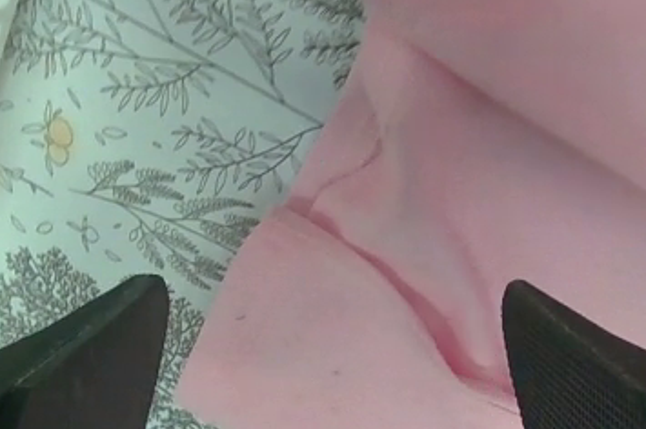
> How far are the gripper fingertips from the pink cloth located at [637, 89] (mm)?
96
